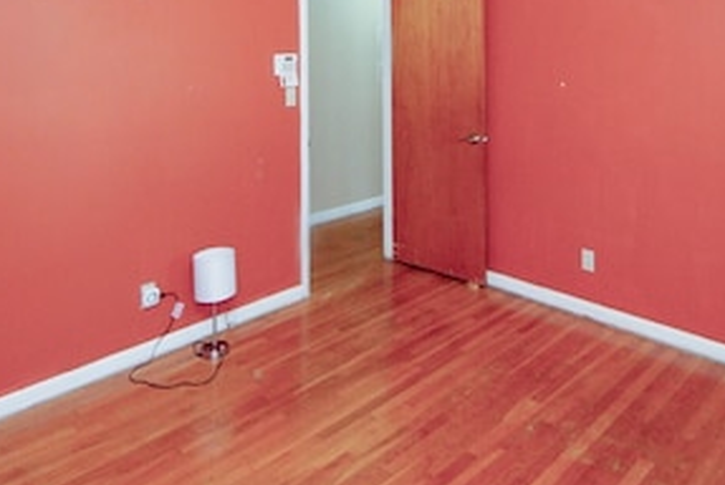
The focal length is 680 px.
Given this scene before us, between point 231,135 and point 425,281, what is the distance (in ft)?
5.34

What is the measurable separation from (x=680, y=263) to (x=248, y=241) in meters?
2.33

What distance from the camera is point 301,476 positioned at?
2676mm

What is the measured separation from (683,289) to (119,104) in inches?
116

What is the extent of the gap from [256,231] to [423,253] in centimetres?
127

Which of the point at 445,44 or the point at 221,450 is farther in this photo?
the point at 445,44

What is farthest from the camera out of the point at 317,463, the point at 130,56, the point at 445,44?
the point at 445,44

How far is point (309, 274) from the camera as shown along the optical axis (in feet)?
14.9

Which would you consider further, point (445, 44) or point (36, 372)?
point (445, 44)

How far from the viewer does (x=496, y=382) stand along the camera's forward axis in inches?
128

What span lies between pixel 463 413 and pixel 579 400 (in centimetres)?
53

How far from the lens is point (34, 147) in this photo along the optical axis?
3.04 m

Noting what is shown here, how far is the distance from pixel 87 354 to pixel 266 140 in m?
1.42

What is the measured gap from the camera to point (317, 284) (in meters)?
4.57

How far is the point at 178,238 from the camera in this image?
3645 mm

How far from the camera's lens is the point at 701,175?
10.7 ft

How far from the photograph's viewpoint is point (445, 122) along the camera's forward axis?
171 inches

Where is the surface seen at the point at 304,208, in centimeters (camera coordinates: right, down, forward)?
(-34, -23, 421)

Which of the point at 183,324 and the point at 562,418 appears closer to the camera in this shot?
the point at 562,418

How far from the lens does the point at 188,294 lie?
3.75m

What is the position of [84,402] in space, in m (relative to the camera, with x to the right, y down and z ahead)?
(-1.21, 0.67, 3.26)

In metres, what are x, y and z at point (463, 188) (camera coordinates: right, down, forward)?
(0.66, -0.37, 4.34)

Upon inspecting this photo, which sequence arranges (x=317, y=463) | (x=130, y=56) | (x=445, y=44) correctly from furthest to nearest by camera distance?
1. (x=445, y=44)
2. (x=130, y=56)
3. (x=317, y=463)
